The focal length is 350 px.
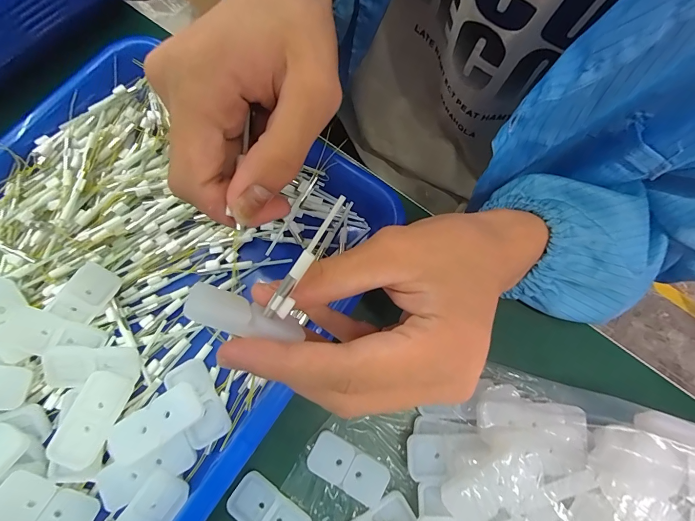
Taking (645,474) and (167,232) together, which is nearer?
(645,474)

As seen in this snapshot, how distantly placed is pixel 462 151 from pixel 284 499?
32.1 cm

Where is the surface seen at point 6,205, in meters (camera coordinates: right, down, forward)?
(-0.219, -0.035, 0.225)

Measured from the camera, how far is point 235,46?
0.131m

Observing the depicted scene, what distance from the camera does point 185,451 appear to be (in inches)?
7.66

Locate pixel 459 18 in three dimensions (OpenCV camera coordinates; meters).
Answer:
(0.071, -0.154, 0.224)

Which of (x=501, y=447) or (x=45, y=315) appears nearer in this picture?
(x=501, y=447)

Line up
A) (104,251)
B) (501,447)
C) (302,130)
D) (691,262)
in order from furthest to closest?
(691,262)
(104,251)
(501,447)
(302,130)

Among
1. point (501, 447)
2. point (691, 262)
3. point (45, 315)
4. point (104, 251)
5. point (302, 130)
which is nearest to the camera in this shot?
point (302, 130)

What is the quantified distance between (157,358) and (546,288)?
24.1cm

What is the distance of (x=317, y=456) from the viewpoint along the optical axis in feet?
0.672

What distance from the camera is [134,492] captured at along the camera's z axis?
0.605ft

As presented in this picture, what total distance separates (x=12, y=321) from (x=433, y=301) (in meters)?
0.230

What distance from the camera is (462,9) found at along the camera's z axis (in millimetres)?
215

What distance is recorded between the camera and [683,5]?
0.132 metres

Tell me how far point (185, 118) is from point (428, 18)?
0.225 m

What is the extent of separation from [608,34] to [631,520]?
0.665 ft

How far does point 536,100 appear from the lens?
183 millimetres

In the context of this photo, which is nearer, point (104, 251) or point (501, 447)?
point (501, 447)

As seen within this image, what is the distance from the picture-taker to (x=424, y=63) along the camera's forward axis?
0.301 metres

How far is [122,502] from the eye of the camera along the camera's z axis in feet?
0.604

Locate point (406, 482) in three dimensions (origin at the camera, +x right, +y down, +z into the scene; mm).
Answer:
(35, 129, 205)

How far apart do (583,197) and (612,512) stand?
0.169 meters
